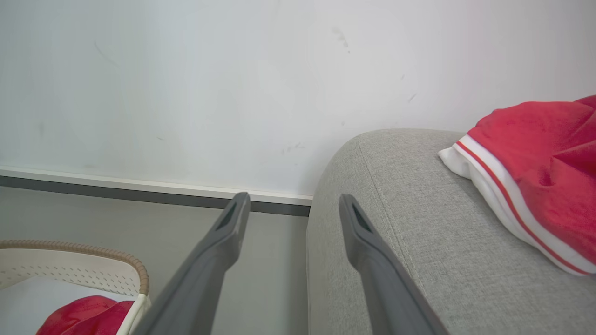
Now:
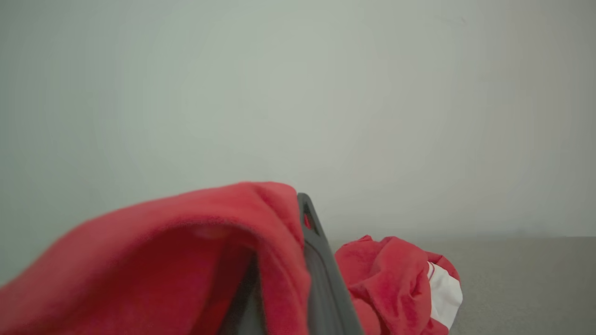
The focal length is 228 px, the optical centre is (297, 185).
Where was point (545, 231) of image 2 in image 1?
out of view
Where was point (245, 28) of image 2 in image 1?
out of view
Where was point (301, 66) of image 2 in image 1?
out of view
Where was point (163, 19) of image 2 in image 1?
out of view
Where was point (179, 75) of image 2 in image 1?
out of view
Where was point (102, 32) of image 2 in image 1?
out of view
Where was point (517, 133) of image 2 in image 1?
out of view
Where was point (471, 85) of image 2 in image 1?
out of view
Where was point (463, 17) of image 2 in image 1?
out of view
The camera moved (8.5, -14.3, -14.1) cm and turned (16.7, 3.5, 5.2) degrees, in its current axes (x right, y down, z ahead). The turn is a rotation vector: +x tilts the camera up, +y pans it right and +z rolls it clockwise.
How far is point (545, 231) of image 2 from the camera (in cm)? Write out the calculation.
In image 1: out of view, so can't triangulate
Depth by eye ≈ 71.0 cm
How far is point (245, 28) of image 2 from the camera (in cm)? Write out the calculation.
In image 1: out of view, so can't triangulate
Depth by eye ≈ 44.8 cm
